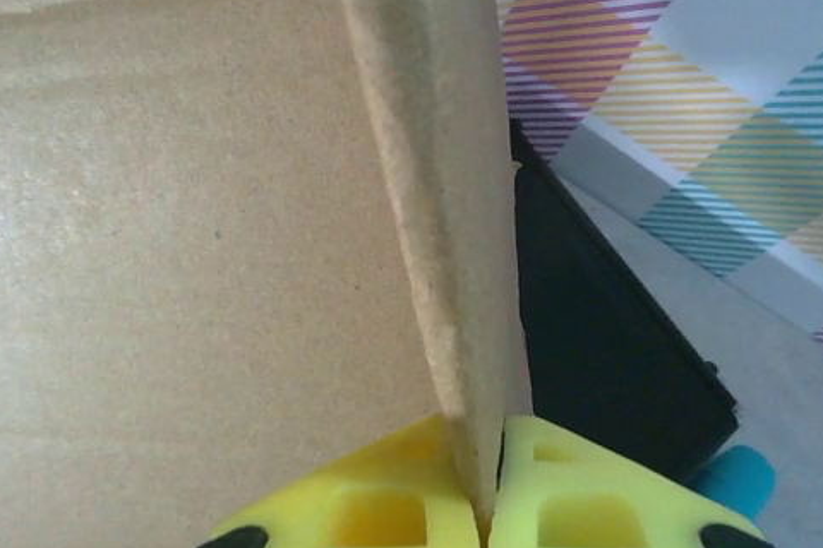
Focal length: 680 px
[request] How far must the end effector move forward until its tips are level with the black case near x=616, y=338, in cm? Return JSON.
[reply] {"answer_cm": 28.8}
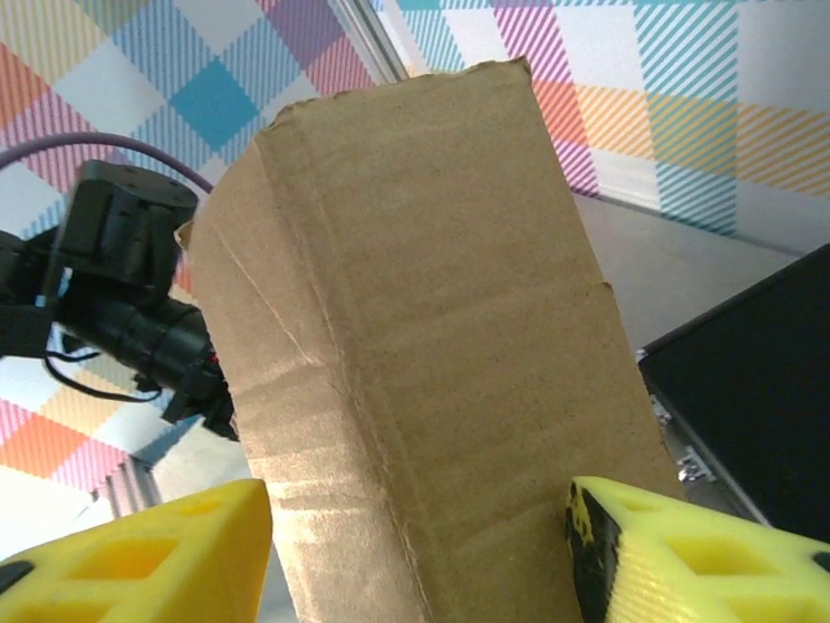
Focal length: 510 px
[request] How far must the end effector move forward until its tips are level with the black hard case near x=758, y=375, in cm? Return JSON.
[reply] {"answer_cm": 26.9}
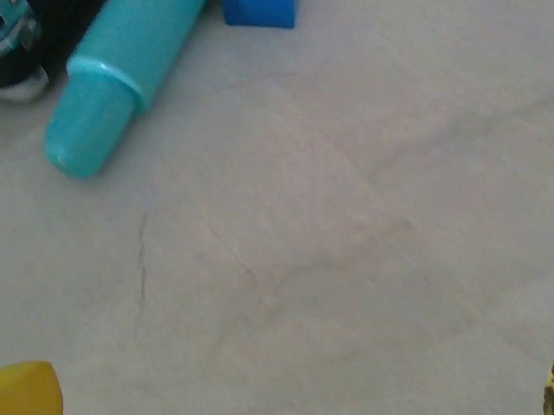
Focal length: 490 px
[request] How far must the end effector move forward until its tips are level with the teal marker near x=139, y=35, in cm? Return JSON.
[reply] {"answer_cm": 12.2}
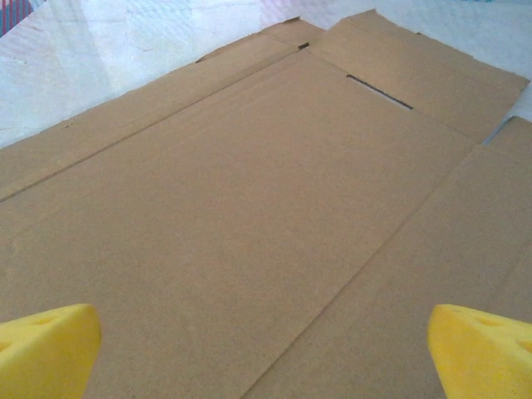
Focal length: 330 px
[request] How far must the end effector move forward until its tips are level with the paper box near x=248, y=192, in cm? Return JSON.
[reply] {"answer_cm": 10.3}
